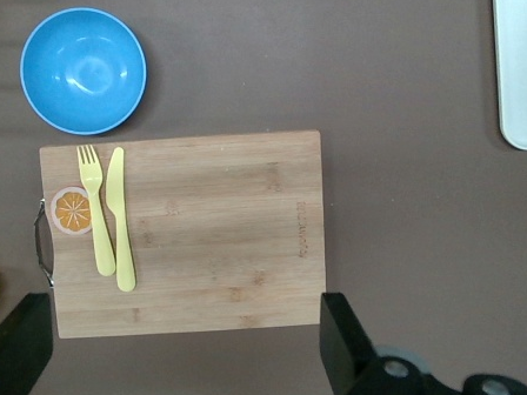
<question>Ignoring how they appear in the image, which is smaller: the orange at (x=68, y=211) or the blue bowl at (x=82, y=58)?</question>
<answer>The orange.</answer>
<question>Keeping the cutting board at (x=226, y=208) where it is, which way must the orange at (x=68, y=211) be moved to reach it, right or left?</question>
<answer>Right.</answer>
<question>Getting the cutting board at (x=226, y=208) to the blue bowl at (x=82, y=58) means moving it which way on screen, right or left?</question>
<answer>Left.</answer>
